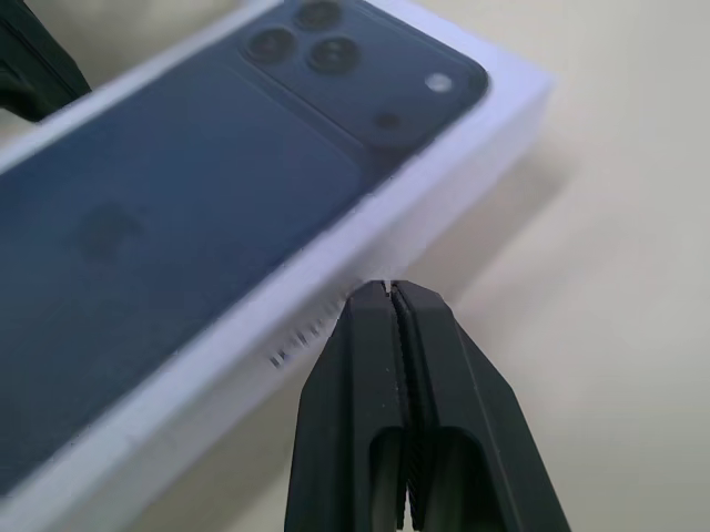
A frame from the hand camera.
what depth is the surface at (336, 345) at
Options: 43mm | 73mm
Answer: 73mm
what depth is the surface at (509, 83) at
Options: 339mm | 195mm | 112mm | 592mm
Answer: 112mm
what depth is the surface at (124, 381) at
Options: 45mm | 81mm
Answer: 81mm
